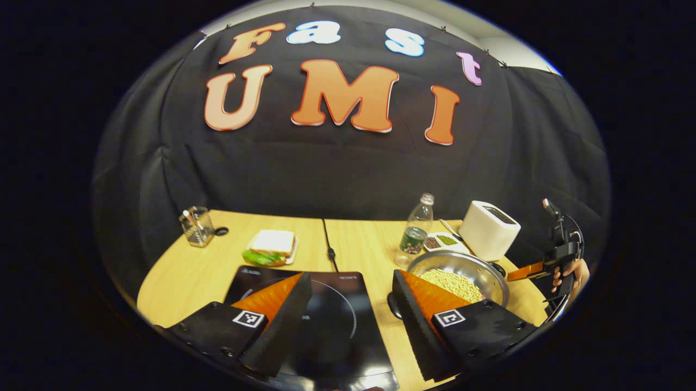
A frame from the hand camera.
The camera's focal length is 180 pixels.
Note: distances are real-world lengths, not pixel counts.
Based on this photo, what's the distance between the point at column 246, row 276 and the point at column 359, row 251? No need to be exact.
0.33 m.
I need to know: is the point at column 359, row 251 over 1 m from the camera? True or false?
False.
Work out how far the point at column 209, row 231 is from the camera's viewpoint. No need to be exact.
0.42 m.
Which is nearer to us in this shot, the point at column 246, row 276 or the point at column 404, row 82?
The point at column 246, row 276.
Could you figure out which of the point at column 213, row 147 and the point at column 483, row 228 is farther away?
The point at column 213, row 147.
What's the as-the-crow-flies distance from the point at column 404, row 82 to the point at column 483, row 228? No need to be exact.
0.65 m.
Depth estimate for the point at column 306, row 167, please. No need to be exact.
0.61 m.
